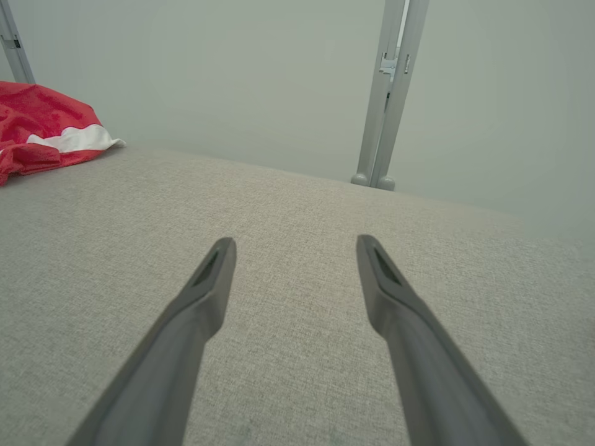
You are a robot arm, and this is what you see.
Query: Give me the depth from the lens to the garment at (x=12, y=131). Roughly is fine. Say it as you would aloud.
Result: Three hundred eighty-six millimetres
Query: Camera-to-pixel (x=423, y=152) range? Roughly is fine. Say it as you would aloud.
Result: Six hundred seventy-two millimetres
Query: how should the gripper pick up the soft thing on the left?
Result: pinch an edge gently and lift slowly
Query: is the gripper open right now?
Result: yes, its fingers are apart
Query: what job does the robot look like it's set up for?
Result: probably handling or folding cloth
